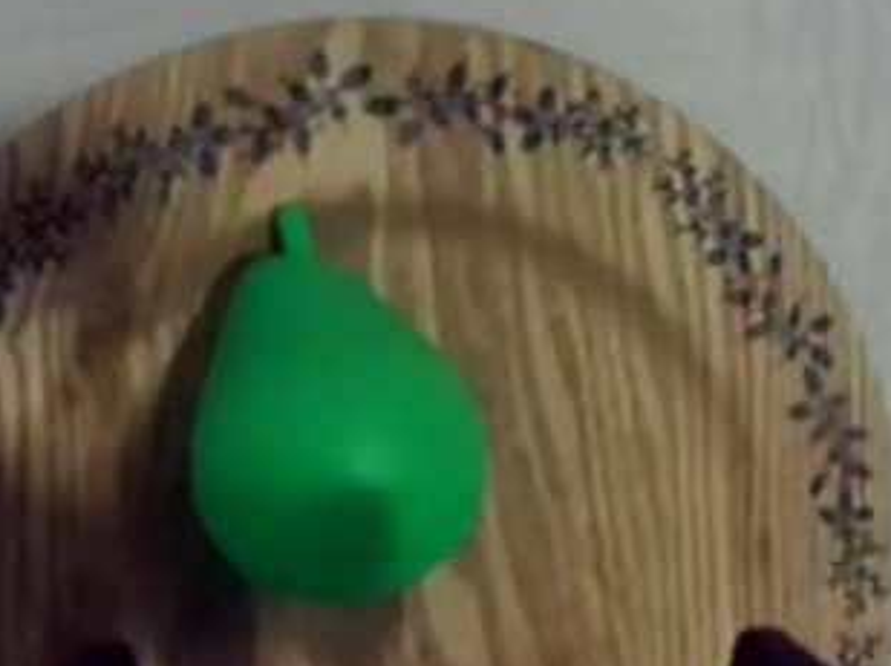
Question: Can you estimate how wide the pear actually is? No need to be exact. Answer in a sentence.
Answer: That'd be about 75mm.

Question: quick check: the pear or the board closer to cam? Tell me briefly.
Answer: the pear

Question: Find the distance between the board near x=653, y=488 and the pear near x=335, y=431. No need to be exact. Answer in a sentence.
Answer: It comes to 116mm.

